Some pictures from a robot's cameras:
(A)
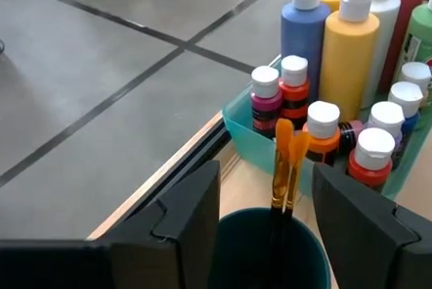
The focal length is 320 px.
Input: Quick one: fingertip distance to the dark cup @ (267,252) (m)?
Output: 0.13
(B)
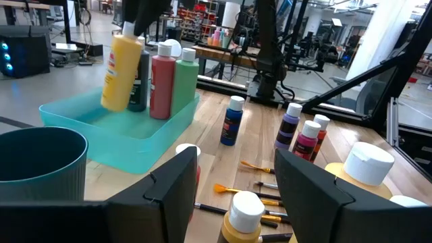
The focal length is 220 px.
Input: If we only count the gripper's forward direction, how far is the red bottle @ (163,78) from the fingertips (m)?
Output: 0.38
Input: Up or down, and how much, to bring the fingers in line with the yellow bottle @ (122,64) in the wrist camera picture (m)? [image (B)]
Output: up by 0.02
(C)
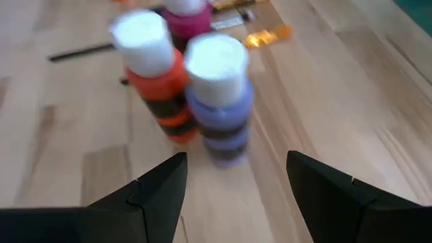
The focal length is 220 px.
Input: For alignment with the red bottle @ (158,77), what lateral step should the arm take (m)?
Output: left by 0.04
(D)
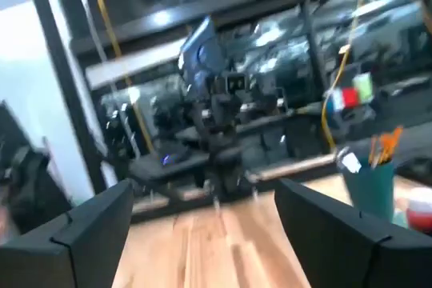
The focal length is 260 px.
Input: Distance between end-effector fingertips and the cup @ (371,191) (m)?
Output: 0.43
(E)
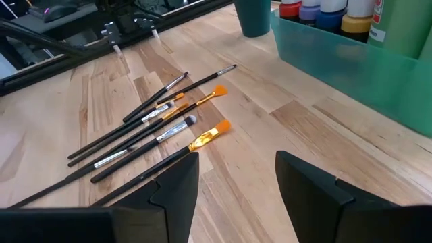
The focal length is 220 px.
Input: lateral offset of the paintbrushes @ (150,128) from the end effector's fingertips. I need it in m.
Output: left by 0.10
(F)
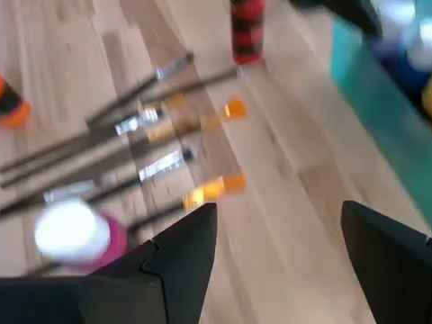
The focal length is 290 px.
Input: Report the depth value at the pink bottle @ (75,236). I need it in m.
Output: 0.14
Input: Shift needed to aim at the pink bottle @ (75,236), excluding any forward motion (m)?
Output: left by 0.10, then down by 0.02
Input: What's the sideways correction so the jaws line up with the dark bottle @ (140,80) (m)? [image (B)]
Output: left by 0.18
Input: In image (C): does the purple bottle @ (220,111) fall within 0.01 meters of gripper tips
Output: No.
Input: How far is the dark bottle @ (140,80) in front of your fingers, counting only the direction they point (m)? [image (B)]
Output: 0.40
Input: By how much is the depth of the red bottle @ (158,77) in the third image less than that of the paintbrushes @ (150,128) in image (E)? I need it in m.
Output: 0.17
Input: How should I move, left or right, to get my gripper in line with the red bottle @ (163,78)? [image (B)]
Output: left
